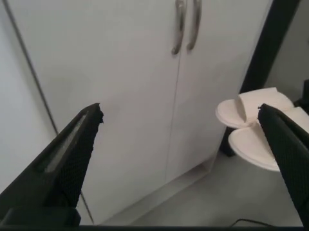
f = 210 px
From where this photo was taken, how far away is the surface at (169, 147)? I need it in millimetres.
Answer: I'd say 408 millimetres.
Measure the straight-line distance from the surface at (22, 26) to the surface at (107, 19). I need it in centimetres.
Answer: ~7.1 centimetres
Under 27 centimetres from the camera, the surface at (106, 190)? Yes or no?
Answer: No
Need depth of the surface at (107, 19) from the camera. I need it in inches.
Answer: Roughly 7.8 inches from the viewpoint.
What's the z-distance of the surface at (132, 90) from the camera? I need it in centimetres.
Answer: Close to 26.5 centimetres.
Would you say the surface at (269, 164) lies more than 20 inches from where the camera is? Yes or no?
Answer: No
